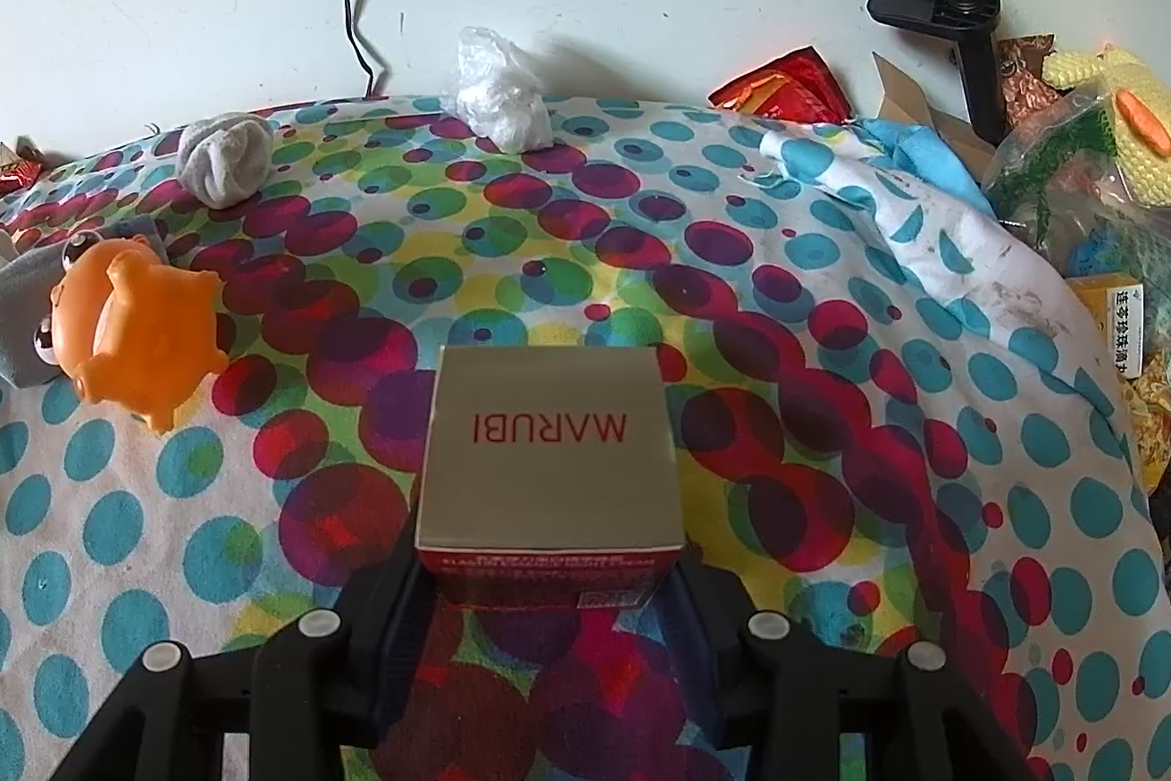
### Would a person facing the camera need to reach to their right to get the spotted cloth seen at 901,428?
no

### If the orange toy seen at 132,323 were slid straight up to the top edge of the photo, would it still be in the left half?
yes

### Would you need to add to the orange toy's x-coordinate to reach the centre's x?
yes

